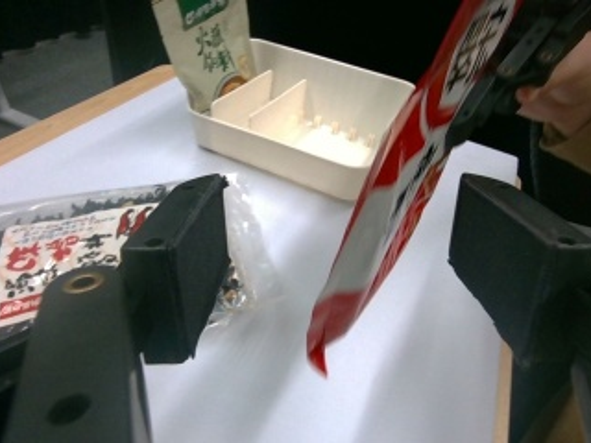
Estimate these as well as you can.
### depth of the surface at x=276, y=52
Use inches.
19.7 inches.

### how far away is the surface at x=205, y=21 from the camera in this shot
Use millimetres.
426 millimetres.

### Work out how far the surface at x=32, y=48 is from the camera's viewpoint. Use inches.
84.7 inches.

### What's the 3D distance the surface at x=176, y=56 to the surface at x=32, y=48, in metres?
2.283 metres.

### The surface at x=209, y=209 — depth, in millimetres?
95 millimetres.

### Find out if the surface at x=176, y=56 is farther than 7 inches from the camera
Yes.

